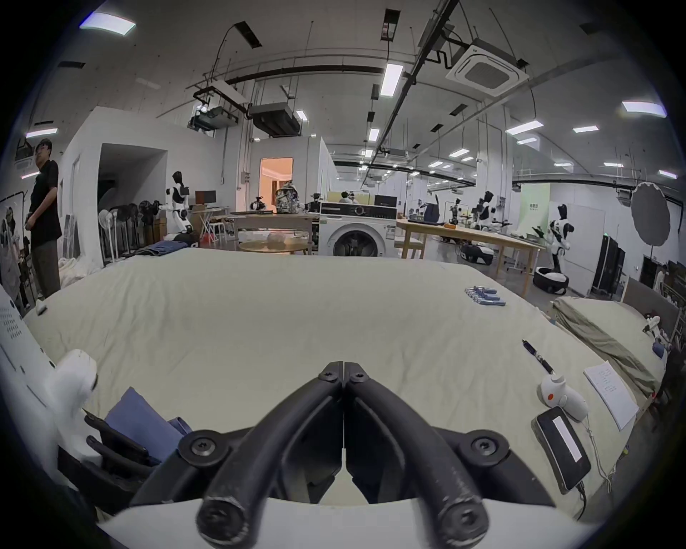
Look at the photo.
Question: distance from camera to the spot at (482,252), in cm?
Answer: 354 cm

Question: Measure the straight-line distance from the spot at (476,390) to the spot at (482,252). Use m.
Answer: 4.26 m

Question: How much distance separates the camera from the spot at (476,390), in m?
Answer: 0.26 m

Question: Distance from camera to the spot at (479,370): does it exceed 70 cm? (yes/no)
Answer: no

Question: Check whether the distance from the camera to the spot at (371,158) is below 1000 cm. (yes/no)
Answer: yes

